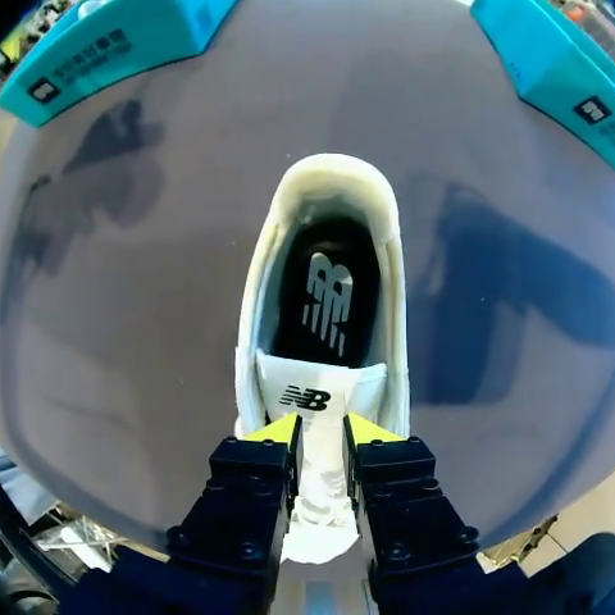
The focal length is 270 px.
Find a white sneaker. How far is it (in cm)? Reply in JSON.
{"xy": [322, 332], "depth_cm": 16.2}
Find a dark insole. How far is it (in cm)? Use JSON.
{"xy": [329, 285], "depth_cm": 16.0}
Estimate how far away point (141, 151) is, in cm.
18.4
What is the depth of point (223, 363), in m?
0.199
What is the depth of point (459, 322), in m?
0.207
